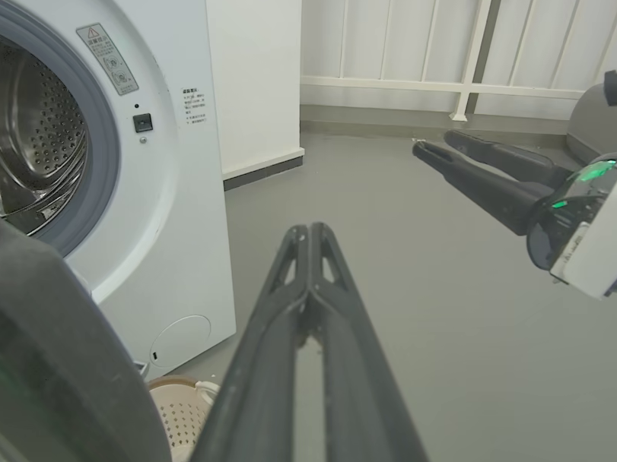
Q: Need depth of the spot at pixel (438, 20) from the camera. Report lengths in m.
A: about 1.67 metres
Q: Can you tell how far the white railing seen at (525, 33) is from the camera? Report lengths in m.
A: about 1.63 metres
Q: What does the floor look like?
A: Smooth, plain and grey
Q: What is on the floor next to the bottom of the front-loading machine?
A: A cream basket with holes
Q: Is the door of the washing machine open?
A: Yes, it looks open
